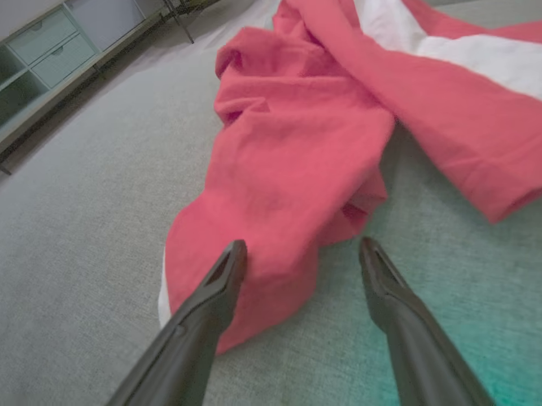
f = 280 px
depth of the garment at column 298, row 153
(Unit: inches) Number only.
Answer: 4.6
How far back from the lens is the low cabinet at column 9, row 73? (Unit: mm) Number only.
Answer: 1720
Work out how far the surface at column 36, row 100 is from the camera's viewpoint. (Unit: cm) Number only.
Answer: 180.0
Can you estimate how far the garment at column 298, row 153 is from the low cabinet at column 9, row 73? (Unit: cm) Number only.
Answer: 231.3
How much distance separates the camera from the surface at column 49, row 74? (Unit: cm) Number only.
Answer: 178.9
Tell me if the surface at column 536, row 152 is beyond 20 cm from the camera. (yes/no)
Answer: no
